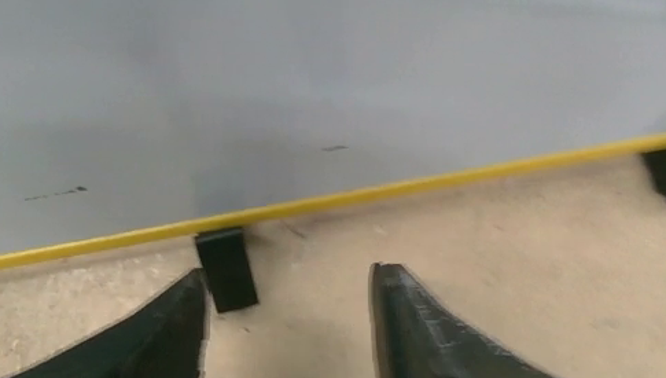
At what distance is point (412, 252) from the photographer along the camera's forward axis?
191 millimetres

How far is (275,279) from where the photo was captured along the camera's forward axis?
18.6 centimetres

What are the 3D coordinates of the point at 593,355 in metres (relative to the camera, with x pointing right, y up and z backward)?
(0.084, -0.053, -0.189)

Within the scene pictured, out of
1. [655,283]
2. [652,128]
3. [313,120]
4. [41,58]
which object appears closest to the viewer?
[41,58]

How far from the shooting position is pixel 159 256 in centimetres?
18.4

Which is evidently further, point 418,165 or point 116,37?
point 418,165

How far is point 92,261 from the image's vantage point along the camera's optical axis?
18.2 centimetres

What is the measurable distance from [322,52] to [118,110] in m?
0.05

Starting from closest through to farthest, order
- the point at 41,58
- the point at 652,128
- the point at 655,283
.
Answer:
the point at 41,58, the point at 652,128, the point at 655,283

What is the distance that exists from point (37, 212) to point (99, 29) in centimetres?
4.9

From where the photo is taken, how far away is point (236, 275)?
6.78 inches

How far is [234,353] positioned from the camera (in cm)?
18.1

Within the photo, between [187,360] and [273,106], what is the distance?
0.192 feet

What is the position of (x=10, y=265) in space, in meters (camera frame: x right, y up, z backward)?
(-0.098, -0.023, -0.178)

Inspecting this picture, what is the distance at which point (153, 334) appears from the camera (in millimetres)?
96

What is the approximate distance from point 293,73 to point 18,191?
69 mm

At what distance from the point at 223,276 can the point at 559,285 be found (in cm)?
10.8

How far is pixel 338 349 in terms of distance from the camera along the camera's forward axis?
0.603 ft

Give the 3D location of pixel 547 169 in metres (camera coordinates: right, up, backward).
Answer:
(0.072, 0.007, -0.199)

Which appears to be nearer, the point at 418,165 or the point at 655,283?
the point at 418,165

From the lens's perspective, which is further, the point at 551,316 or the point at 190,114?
the point at 551,316

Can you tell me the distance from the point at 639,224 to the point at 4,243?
191mm

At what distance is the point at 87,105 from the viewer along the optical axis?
127 mm
